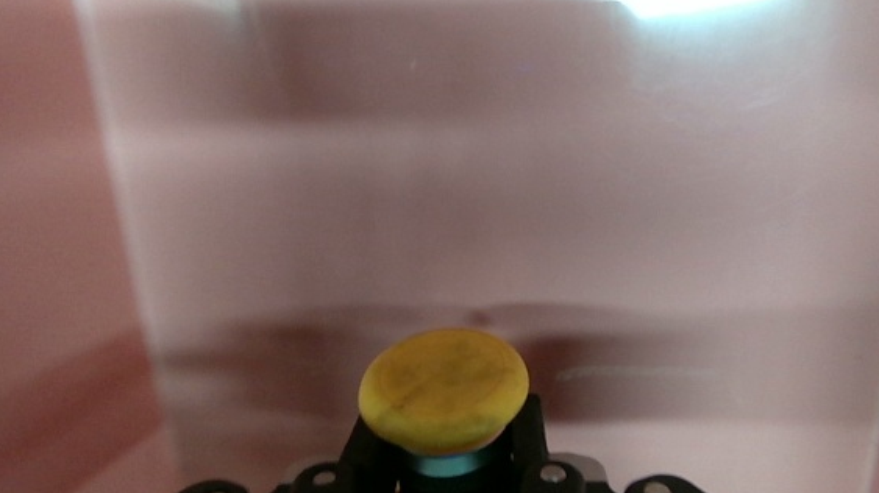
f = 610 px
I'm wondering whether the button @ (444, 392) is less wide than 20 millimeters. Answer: No
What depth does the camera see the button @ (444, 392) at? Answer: About 0.132 meters
